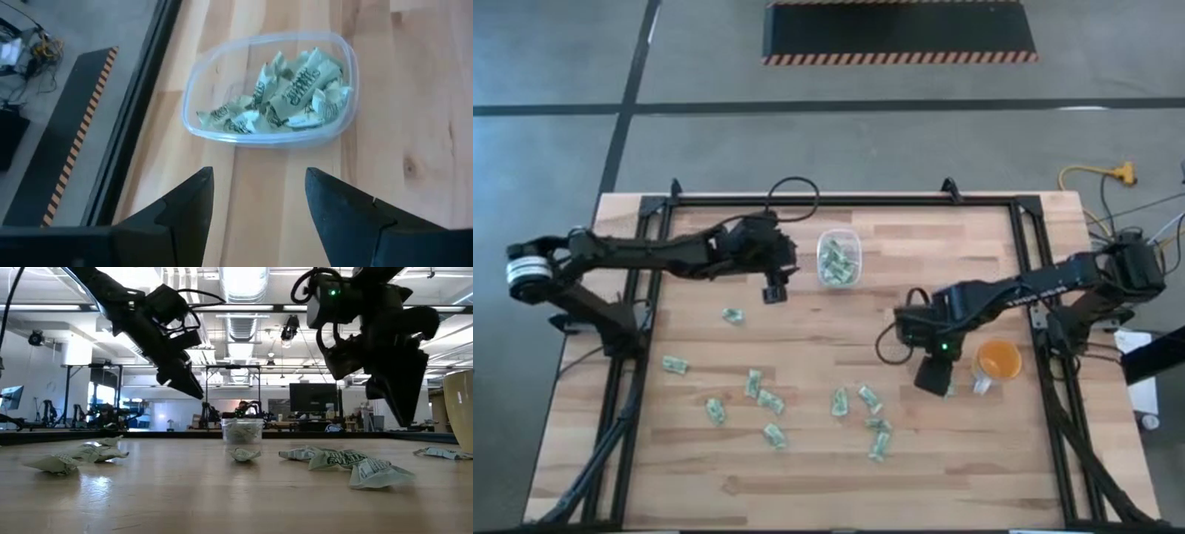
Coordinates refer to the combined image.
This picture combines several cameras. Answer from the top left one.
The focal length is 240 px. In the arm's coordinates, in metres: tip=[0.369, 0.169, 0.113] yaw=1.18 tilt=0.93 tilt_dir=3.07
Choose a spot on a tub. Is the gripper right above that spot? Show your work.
Tub: pixel (270, 137)
Going straight down, the gripper lands at: (301, 217)
Error right in the picture ≈ -0.008 m
Error up in the picture ≈ 0.050 m
Picture right, in the arm's axes = (cos(yaw), sin(yaw)) = (cos(1.18), sin(1.18)) = (0.381, 0.925)
Picture up, in the arm's axes = (-sin(yaw), cos(yaw)) = (-0.925, 0.381)
Move = error right × picture right + error up × picture up = -0.008 × (0.381, 0.925) + 0.050 × (-0.925, 0.381) = (-0.049, 0.012) m
New position = tip + move = (0.369, 0.169) + (-0.049, 0.012) = (0.320, 0.181) m
Distance to move = √((-0.049)² + 0.012²) = 0.050 m
Lined up (within 0.02 m)? 0.050 ≥ 0.02, so no
